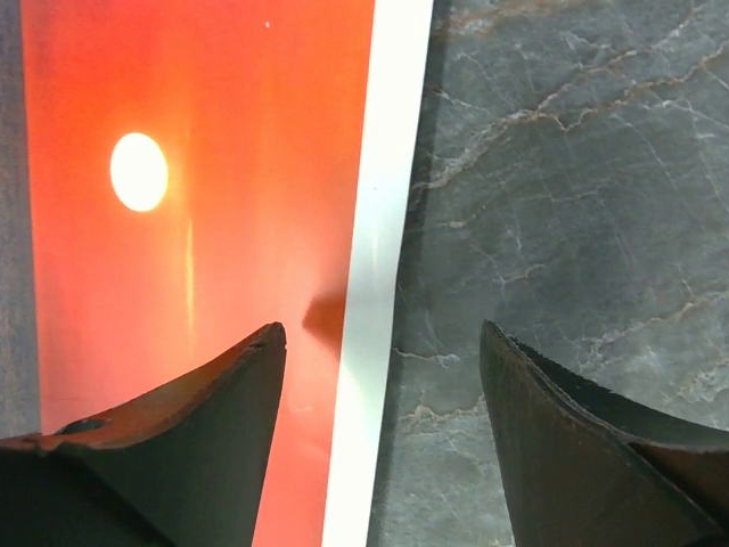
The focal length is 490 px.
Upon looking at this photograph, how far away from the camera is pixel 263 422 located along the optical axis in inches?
4.86

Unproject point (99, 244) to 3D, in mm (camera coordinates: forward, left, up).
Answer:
(187, 99, 11)

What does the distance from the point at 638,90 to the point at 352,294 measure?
0.100m

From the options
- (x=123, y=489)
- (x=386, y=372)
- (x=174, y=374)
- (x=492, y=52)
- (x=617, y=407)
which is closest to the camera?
(x=123, y=489)

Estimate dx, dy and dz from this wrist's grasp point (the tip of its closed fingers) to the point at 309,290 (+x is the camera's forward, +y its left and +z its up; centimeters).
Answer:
(1.5, 2.3, 1.2)

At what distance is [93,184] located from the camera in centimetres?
18.3

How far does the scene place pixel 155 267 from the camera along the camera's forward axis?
0.595 feet

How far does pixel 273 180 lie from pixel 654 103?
0.368ft

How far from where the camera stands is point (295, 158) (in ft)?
0.515

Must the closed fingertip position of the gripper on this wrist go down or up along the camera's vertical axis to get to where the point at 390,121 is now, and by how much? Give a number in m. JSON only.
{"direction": "up", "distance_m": 0.063}

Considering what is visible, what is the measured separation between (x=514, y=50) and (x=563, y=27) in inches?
0.53

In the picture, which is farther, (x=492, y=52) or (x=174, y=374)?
(x=174, y=374)

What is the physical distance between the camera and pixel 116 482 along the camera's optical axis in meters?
0.058

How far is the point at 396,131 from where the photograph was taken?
146 millimetres

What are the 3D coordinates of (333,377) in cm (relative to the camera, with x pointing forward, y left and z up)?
(16.7, 1.0, -3.5)

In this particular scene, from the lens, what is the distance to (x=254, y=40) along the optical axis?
154mm

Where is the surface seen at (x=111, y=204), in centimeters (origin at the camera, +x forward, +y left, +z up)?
(18.2, 9.2, 2.5)

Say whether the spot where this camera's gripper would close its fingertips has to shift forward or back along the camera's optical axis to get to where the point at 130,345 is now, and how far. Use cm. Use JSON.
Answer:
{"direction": "forward", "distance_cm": 4.2}

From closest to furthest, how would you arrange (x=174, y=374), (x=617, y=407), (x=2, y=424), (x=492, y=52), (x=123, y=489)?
(x=123, y=489)
(x=617, y=407)
(x=492, y=52)
(x=174, y=374)
(x=2, y=424)

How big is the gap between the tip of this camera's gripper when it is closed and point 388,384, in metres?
0.025

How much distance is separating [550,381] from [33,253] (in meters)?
0.199

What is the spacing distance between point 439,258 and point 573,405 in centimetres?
7.6

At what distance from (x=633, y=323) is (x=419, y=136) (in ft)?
0.271

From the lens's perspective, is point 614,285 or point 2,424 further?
point 2,424

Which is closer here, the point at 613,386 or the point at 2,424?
the point at 613,386

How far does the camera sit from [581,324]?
0.142 meters

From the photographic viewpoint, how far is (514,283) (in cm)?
14.6
